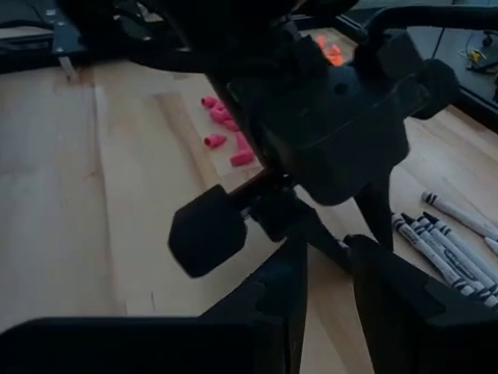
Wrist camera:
<question>Would the gripper have to move left or right to meet the grey crayon at x=479, y=226?
[A] left [B] right</question>
<answer>B</answer>
<question>How far away from the viewer does the grey crayon at x=479, y=226 sit?
[A] 6 cm [B] 53 cm [C] 13 cm [D] 26 cm</question>
<answer>D</answer>
